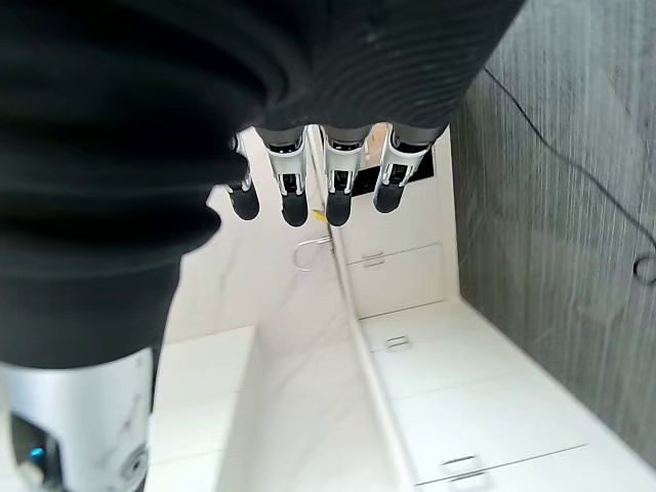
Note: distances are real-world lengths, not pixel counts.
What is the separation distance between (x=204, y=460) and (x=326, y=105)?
52.20 inches

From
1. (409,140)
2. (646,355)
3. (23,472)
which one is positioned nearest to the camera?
(23,472)

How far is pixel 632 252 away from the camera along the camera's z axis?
0.896 metres

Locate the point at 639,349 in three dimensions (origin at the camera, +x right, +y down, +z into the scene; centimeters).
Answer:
(95.2, 25.5, 93.4)

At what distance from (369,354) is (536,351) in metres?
0.722

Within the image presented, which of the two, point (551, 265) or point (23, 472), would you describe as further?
point (551, 265)

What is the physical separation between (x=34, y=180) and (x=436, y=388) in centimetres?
147.7

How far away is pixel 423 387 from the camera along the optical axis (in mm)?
1330

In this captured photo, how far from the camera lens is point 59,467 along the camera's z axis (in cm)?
8.1

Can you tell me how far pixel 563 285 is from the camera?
119.3 centimetres

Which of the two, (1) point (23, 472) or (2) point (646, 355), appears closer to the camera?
(1) point (23, 472)

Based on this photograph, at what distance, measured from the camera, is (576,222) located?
1071mm

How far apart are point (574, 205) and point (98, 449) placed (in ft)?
4.475

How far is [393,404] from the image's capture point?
1.292 meters

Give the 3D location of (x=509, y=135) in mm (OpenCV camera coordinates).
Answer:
(795, -507, 1308)

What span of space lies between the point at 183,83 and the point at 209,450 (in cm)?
135.6

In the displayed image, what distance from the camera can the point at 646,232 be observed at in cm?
84.4

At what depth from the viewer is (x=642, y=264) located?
0.873 metres

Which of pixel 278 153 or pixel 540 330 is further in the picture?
pixel 540 330

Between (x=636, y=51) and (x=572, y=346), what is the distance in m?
0.959

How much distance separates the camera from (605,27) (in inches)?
32.30

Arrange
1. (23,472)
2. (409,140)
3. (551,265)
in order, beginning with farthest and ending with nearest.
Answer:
(551,265) > (409,140) > (23,472)

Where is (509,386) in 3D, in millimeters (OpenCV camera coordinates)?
(762, 484, 1254)
